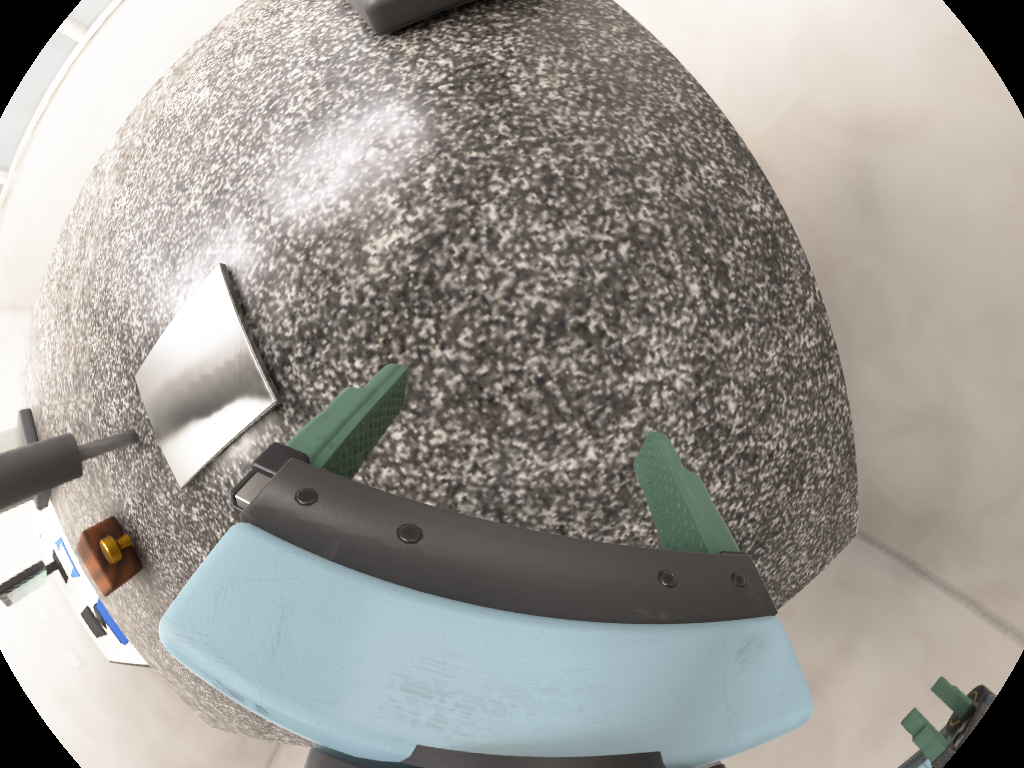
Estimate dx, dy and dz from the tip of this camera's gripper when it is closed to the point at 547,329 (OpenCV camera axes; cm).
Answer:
(2.1, -5.8, 11.4)

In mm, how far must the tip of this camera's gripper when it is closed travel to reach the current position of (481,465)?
139

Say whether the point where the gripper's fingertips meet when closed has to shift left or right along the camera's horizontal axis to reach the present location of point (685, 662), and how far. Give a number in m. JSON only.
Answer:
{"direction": "right", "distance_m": 0.021}

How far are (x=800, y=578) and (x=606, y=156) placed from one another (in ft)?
1.845

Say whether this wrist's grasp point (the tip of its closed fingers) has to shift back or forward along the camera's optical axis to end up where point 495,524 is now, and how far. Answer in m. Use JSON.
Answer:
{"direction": "back", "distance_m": 0.089}

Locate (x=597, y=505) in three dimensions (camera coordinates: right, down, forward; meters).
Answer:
(0.074, 0.105, 0.283)

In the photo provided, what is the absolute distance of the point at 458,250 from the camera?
25.7 centimetres

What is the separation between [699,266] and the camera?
26.0 cm

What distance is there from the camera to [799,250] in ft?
0.846

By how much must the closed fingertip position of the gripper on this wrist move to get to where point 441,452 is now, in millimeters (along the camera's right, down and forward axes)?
(-64, 40, 124)

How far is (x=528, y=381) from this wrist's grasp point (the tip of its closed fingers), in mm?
119

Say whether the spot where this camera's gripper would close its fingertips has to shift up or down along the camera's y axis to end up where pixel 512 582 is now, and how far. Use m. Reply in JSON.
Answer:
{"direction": "down", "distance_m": 0.017}

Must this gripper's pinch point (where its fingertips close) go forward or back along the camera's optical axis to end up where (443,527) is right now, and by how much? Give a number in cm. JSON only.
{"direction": "back", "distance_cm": 9.3}

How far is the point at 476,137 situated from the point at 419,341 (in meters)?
0.184

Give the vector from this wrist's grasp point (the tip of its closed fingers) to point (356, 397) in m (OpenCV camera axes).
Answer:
(-0.060, -0.011, -0.041)

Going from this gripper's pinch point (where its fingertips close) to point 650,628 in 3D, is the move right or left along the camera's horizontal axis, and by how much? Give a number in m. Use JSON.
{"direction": "right", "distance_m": 0.017}

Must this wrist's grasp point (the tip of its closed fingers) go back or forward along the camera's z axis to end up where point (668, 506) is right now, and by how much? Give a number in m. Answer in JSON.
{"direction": "back", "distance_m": 0.037}

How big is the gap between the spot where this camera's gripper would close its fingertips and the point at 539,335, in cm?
12.7

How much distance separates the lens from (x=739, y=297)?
0.865 feet

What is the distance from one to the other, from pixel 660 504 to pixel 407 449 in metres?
0.211
